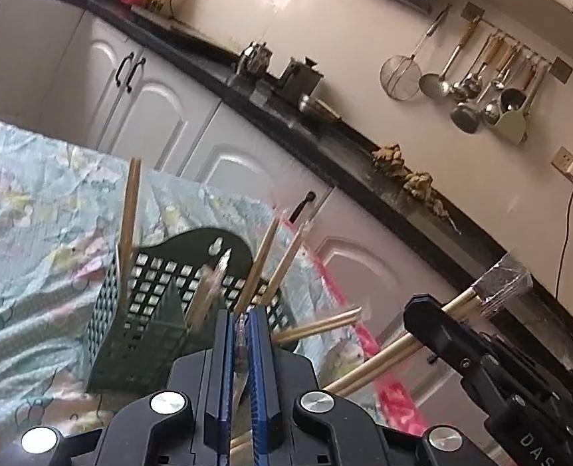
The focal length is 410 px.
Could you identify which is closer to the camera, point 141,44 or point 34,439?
point 34,439

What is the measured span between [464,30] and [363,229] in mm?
888

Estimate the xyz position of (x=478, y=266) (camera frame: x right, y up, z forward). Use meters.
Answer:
(0.472, -0.082, 0.921)

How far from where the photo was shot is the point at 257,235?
770 mm

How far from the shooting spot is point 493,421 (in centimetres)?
14.3

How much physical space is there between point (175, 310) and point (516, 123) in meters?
1.202

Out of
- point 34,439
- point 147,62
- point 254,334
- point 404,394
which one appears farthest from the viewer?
point 147,62

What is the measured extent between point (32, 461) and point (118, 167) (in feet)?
2.262

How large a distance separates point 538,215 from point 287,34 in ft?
3.794

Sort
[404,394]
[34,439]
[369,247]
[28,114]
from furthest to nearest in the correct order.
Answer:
1. [28,114]
2. [369,247]
3. [404,394]
4. [34,439]

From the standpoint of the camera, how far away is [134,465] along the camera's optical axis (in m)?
0.060

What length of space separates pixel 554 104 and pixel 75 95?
171.1 centimetres

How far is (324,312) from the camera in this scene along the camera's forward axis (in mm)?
675

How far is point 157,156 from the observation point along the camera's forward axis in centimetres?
116.8

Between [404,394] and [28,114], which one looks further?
[28,114]

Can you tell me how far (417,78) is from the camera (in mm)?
1290

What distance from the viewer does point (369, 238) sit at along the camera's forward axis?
88.8 centimetres

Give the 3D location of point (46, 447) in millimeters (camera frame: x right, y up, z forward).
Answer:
(-44, -41, 60)

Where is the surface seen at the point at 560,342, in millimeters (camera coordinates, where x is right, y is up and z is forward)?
(857, -331, 1027)

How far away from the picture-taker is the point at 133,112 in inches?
47.22

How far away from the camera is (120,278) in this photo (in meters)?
0.292

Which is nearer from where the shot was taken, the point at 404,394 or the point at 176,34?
the point at 404,394

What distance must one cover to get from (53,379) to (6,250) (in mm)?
172
